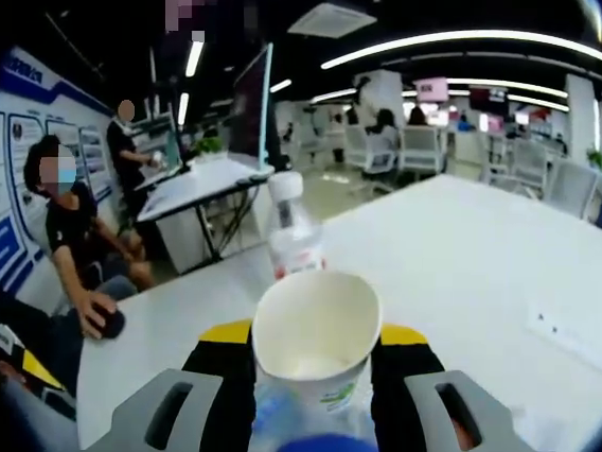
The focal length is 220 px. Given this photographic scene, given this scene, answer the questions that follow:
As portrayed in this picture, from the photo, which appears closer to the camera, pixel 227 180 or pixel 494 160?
pixel 227 180

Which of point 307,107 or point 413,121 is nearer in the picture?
point 413,121

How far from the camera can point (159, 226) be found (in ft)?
4.918

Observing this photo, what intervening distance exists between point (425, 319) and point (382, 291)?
0.257 feet

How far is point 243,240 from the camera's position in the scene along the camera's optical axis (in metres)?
2.003

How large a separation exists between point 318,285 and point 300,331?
0.094ft

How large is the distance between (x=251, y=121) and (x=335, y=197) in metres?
2.527

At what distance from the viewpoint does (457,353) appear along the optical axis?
0.171 metres

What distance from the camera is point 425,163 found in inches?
88.93

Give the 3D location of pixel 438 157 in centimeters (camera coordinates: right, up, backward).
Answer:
(159.5, 80.1, -218.1)

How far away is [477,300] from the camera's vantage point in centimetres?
22.5

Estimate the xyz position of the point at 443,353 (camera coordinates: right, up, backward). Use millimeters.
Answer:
(153, -140, -178)

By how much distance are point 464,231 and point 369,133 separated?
2326 millimetres

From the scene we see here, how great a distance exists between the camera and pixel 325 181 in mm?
3624

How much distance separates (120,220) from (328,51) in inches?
192.10

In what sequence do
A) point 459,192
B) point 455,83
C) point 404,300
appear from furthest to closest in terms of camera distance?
point 455,83 > point 459,192 > point 404,300

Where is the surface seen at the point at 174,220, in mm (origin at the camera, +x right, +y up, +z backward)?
(-988, 44, -1552)

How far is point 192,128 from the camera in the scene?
159.79 inches

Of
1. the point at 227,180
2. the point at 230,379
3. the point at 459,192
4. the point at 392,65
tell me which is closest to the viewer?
the point at 230,379

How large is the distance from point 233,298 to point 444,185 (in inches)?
28.88

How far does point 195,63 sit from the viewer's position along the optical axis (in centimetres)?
286.2

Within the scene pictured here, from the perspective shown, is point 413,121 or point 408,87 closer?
point 413,121

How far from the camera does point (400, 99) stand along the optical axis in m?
4.116
